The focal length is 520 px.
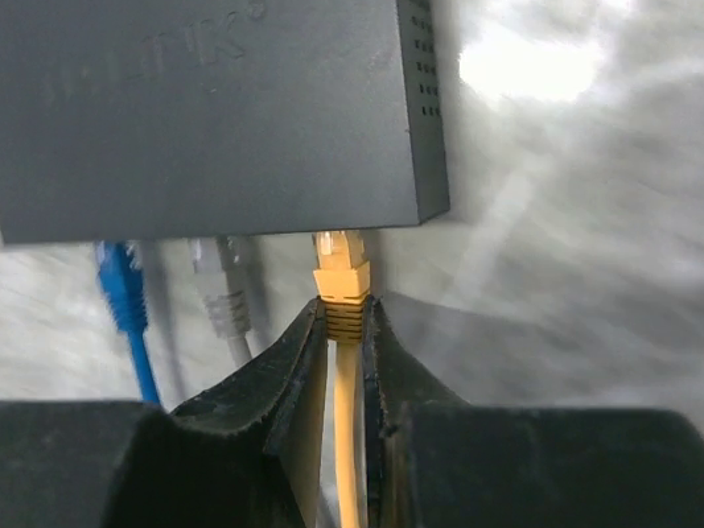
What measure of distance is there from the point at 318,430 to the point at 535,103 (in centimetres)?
9.1

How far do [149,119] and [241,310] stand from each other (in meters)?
0.061

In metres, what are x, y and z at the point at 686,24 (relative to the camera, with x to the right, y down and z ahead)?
(0.070, -0.050, 0.105)

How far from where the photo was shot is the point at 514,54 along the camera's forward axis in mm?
121

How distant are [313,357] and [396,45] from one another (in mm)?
67

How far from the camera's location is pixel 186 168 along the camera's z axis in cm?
13.6

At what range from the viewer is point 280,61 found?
4.63 inches

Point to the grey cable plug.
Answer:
(225, 298)

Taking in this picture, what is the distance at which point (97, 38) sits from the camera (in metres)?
0.139

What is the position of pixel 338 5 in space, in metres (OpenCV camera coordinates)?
(-0.003, -0.055, 0.109)

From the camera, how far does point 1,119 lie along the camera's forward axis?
0.161 metres

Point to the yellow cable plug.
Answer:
(342,265)

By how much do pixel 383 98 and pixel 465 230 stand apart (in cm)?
4.4

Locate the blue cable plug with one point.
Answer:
(123, 285)

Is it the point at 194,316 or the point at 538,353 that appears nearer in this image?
the point at 538,353

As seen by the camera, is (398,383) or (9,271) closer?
(398,383)

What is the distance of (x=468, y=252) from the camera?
13.7 centimetres

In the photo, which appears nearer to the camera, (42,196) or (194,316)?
(42,196)

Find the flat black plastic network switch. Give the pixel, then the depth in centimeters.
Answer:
(196, 81), 12.8 centimeters

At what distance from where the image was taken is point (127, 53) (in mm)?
136

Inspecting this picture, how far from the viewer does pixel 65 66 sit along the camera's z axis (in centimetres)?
14.6
